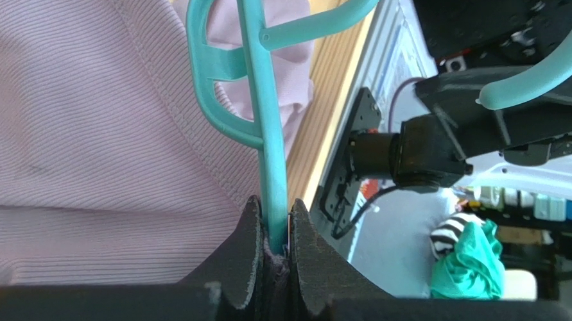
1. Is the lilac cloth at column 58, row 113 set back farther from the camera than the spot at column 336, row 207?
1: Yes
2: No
2
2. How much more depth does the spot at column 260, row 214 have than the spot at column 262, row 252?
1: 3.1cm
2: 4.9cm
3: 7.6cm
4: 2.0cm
1
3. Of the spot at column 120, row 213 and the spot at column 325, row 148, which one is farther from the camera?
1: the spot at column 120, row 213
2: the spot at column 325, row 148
2
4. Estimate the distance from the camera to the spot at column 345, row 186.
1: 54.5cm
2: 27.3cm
1
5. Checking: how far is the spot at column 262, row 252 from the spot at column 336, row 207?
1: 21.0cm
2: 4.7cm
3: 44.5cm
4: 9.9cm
3
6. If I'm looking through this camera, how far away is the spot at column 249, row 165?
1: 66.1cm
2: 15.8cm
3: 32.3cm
2
